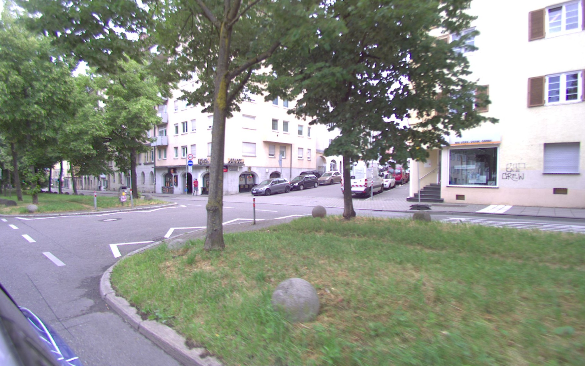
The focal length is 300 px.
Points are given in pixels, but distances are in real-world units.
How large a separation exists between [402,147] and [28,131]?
1876cm

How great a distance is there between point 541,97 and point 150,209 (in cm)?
1751

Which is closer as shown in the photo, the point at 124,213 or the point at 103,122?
the point at 124,213

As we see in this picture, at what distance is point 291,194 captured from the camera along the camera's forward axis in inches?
930

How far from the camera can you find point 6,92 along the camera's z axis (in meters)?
14.2

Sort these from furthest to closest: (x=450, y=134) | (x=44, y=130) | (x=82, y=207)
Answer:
(x=44, y=130)
(x=82, y=207)
(x=450, y=134)

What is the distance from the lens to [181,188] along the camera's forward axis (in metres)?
36.5

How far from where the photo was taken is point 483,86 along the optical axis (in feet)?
18.4

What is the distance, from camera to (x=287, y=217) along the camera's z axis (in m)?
9.00

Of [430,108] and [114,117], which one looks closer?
[430,108]

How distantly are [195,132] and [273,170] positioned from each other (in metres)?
9.59

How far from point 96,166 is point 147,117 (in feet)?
13.6

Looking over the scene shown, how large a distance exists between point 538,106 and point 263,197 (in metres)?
15.5

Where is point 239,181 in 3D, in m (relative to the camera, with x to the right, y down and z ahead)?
(-4.96, -0.06, 30.90)

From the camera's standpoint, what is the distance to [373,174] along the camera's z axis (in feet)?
72.2

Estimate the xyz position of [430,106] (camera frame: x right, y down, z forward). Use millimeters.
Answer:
(3193, -1647, 6819)

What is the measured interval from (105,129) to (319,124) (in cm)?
3073

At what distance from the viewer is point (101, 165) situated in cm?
1781

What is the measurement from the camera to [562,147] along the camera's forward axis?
13.6 meters

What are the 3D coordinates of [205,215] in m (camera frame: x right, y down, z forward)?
(-2.84, 1.11, 10.46)

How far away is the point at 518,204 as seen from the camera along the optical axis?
1439cm

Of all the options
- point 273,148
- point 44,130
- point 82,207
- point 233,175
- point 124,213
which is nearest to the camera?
point 124,213

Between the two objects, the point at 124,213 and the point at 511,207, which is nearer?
the point at 124,213
